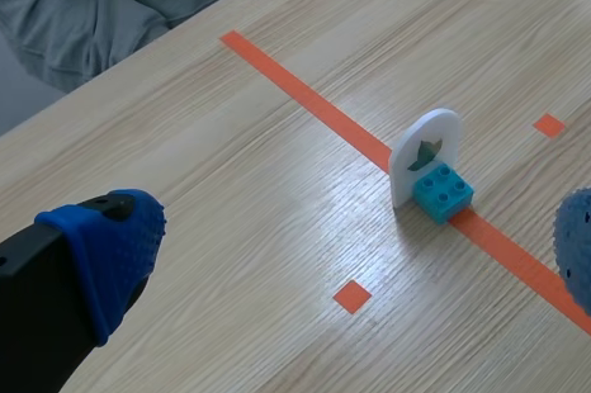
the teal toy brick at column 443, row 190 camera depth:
367 mm.
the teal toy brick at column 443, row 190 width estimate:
36 mm.
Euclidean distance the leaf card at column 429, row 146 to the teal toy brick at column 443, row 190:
39 mm.
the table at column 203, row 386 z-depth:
338 mm.
